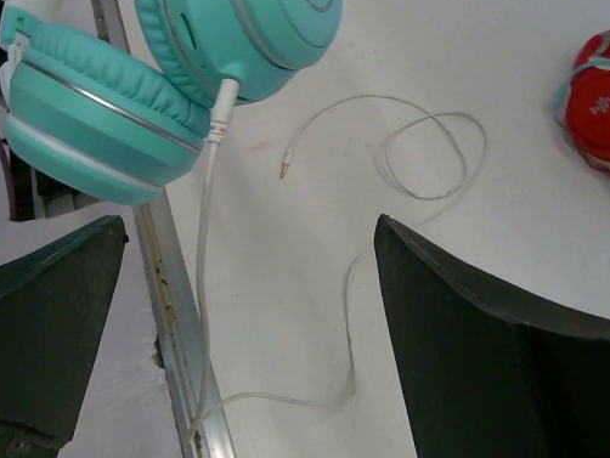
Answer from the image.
### Sharing only one half of the picture, left or right, which half would mostly leave out the ear cup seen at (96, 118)?
right

### If you're looking at the ear cup in the image and want to look at the red headphones next, which way do you shift your gaze, right or left?
right

### Which side should I shove the red headphones from, right or left, so it slides out of the frame across the closer side edge?
left

### Moving at the same steady speed straight from the camera, which could the gripper reach last, the ear cup or the red headphones?
the red headphones

